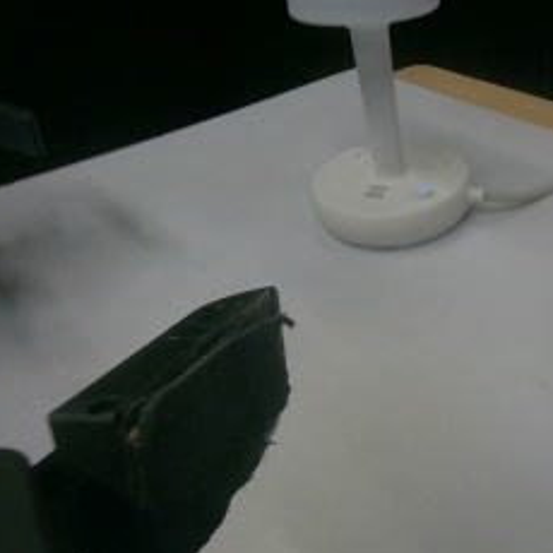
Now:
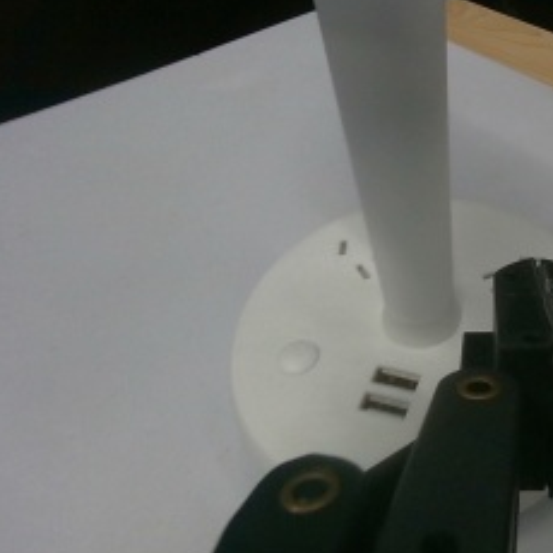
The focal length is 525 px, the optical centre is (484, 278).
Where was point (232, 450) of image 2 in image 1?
[309, 232]
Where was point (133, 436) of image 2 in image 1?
[266, 230]
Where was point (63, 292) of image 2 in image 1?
[223, 190]
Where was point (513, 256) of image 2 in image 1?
[438, 158]
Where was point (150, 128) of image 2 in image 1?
[250, 130]
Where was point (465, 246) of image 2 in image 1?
[412, 152]
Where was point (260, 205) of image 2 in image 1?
[314, 157]
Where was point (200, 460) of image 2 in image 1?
[296, 235]
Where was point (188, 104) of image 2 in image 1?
[270, 119]
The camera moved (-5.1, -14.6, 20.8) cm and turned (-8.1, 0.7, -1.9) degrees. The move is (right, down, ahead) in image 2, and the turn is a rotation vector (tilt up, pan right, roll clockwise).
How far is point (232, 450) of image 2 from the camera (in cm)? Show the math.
Same point in image 1: (309, 232)
Lens distortion: small
With the camera's turn undone = (309, 232) rotated by (8.1, -0.7, 1.9) degrees = (301, 149)
Disparity in y = 149 - 450 = -301 px
Pixels from centre = 149 - 278 = -129 px
Depth = (focal length * move down - pixels from centre * move ahead) / disparity = (525 * (-14.6) - (-129) * 20.8) / (-301) = (-7665 - (-2683.2)) / (-301) = -4981.8 / (-301) = 16.6 cm
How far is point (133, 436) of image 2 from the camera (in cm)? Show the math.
Same point in image 1: (266, 230)
Lens distortion: small
With the camera's turn undone = (266, 230) rotated by (8.1, -0.7, 1.9) degrees = (256, 146)
Disparity in y = 146 - 436 = -290 px
Pixels from centre = 146 - 278 = -132 px
Depth = (focal length * move down - pixels from centre * move ahead) / disparity = (525 * (-14.6) - (-132) * 20.8) / (-290) = (-7665 - (-2745.6)) / (-290) = -4919.4 / (-290) = 17.0 cm
